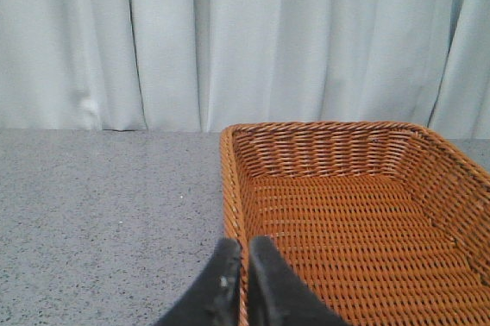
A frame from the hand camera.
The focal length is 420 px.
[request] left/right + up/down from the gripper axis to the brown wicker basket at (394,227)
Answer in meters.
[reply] 0.146 m right / 0.121 m down
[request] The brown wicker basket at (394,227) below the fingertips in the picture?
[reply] no
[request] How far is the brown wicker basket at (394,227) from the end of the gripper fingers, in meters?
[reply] 0.320 m
